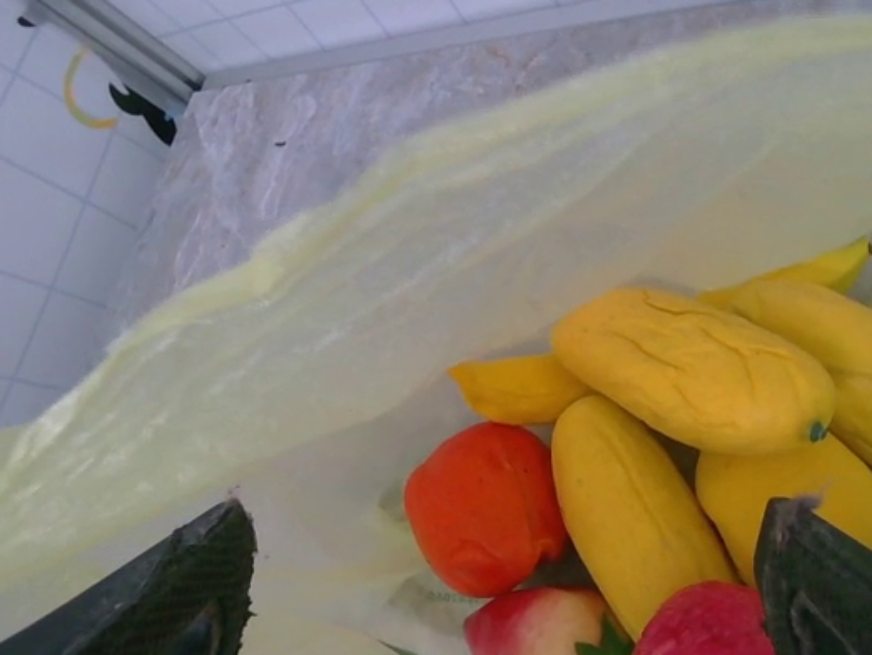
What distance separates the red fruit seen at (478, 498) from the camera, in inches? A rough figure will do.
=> 11 inches
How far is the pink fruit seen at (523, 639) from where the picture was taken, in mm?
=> 252 millimetres
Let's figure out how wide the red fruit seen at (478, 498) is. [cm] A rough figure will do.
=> 7 centimetres
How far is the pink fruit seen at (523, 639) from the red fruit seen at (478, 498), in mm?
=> 57 millimetres
